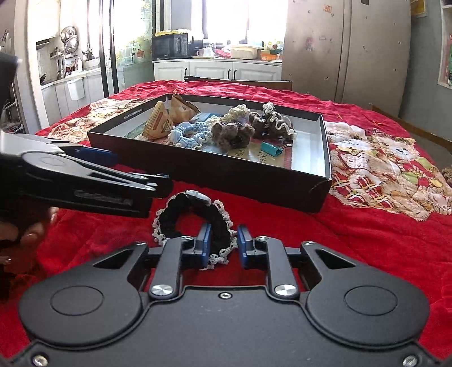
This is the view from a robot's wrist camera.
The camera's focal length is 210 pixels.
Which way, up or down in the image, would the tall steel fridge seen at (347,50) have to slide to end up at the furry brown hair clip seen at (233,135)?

Down

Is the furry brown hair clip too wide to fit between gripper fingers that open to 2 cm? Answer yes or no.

Yes

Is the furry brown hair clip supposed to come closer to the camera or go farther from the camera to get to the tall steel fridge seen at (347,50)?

Farther

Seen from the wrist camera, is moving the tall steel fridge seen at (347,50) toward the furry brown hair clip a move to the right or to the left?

Left

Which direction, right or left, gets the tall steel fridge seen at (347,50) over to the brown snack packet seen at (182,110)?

Left

